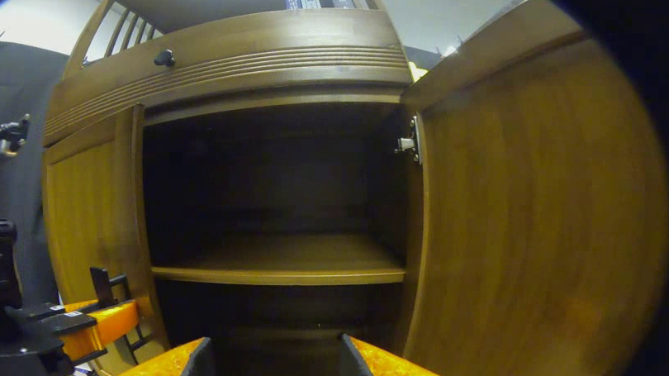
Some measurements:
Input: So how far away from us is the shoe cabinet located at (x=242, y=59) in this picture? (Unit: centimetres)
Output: Maybe 25.9 cm.
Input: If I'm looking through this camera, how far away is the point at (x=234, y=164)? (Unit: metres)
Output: It's roughly 0.597 m from the lens.
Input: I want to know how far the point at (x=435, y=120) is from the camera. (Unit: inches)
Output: Estimated at 8.8 in.
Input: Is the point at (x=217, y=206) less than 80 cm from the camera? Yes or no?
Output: yes
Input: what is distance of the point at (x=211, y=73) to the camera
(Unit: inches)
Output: Maybe 10.1 in.
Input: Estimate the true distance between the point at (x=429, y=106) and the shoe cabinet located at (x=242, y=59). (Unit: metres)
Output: About 0.204 m.
